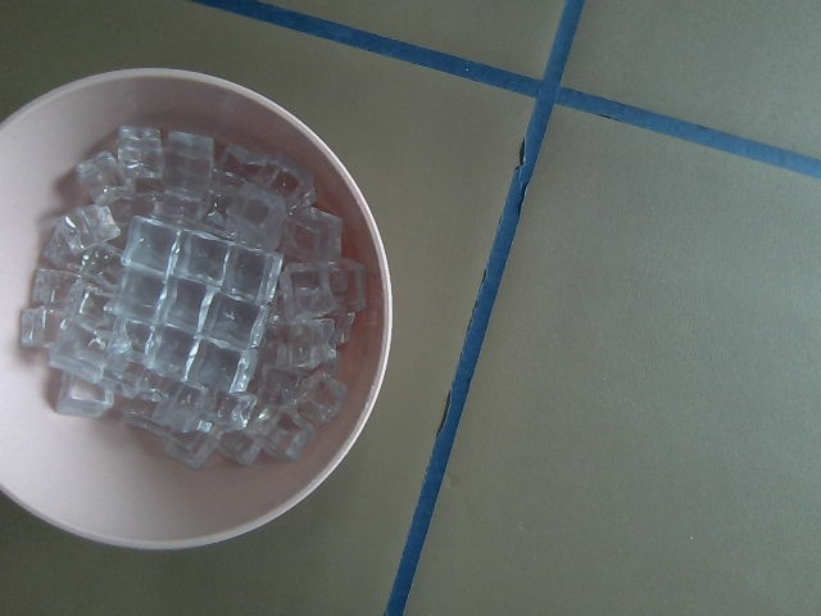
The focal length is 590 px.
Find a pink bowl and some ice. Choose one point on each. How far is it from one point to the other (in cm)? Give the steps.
Pink bowl: pixel (98, 480), depth ≈ 28.6 cm
Ice: pixel (81, 398), depth ≈ 29.8 cm
Offset in the image plane ≈ 4.1 cm
Depth offset = 29.8 - 28.6 = 1.2 cm
Straight-line distance = sqrt(offset in the image plane^2 + depth offset^2) = sqrt(4.1^2 + 1.2^2) = 4.3 cm
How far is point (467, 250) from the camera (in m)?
0.337
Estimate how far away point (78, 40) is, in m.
0.340
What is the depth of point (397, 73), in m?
0.335
